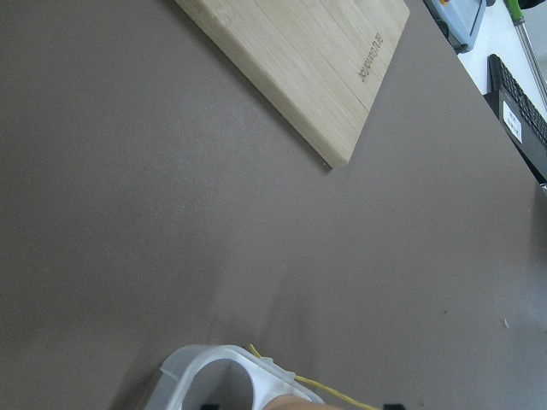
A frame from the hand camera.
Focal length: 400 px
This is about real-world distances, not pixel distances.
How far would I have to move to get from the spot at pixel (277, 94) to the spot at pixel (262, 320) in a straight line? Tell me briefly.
It comes to 16.0cm.
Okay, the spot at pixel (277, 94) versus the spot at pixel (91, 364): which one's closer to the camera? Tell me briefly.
The spot at pixel (91, 364), by the look of it.
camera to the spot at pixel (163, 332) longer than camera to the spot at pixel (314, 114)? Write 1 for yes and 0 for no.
0
